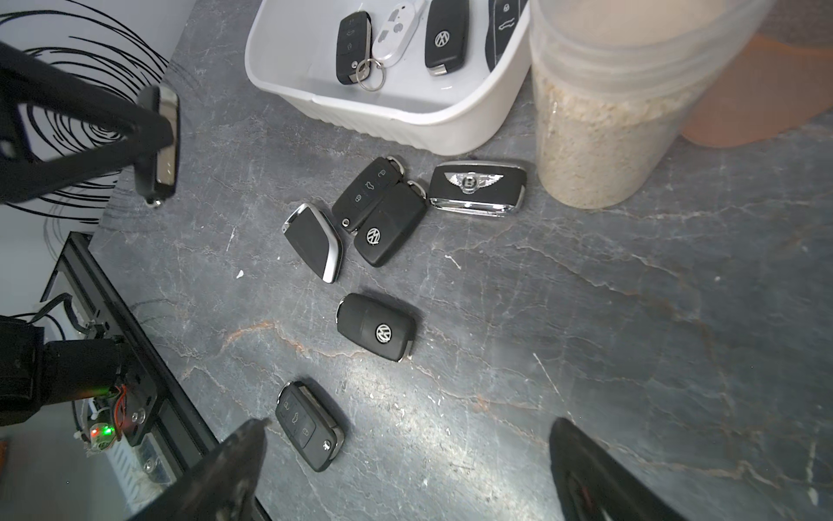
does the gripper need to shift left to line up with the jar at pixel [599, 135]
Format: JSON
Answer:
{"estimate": false}
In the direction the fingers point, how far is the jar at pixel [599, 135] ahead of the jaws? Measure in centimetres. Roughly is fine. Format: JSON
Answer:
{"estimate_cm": 6}
